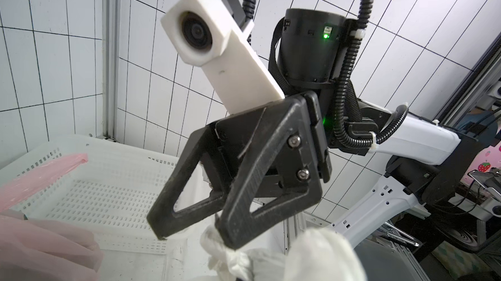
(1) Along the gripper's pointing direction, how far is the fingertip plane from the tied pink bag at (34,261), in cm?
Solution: 9.2 cm
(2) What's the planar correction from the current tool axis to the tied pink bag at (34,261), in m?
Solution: left by 0.260 m / down by 0.121 m
